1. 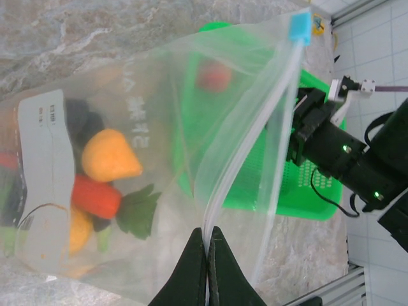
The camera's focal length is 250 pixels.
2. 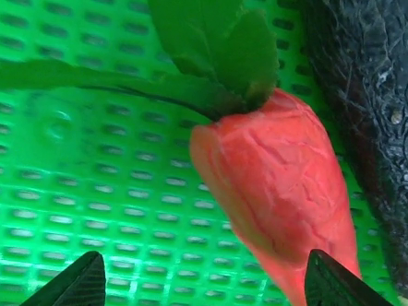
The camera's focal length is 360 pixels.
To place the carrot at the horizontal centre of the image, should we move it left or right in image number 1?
right
